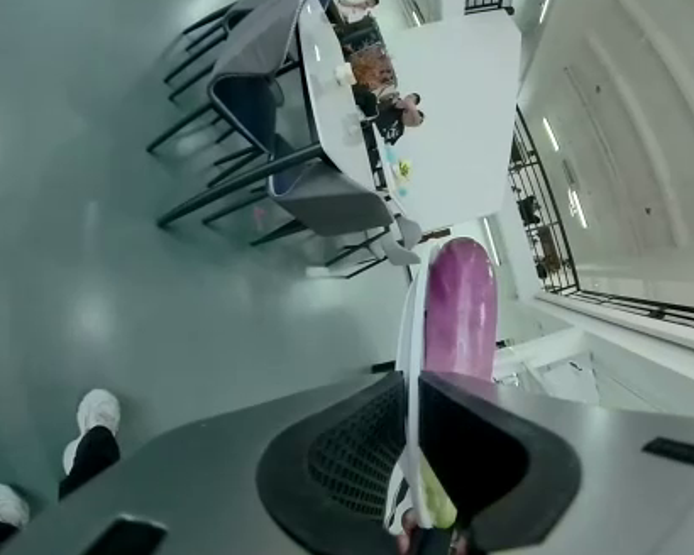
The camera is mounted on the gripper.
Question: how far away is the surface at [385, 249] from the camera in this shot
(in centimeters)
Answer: roughly 228.0 centimeters

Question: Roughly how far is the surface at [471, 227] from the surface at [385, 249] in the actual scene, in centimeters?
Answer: roughly 491.0 centimeters

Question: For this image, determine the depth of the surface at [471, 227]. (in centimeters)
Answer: roughly 609.6 centimeters

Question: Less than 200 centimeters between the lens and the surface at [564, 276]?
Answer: no

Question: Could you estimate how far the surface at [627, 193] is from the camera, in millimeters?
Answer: roughly 3809 millimeters

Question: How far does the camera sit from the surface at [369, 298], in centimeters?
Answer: roughly 350.7 centimeters

